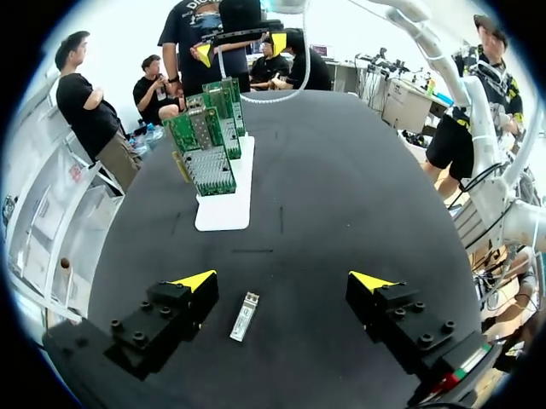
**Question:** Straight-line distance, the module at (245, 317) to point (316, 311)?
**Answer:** 7.7 centimeters

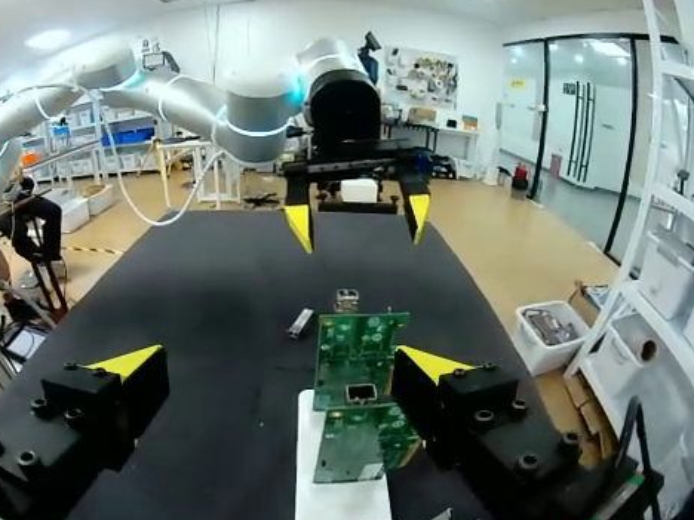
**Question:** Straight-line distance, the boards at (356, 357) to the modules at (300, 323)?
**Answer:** 18.6 centimeters

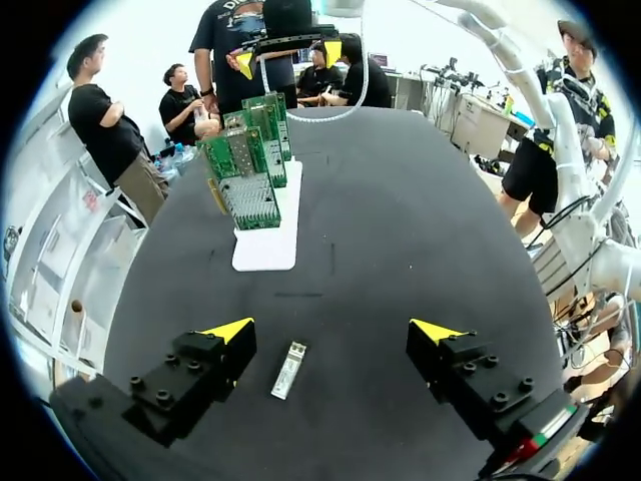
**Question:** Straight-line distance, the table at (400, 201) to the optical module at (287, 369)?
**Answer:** 27.2 centimeters

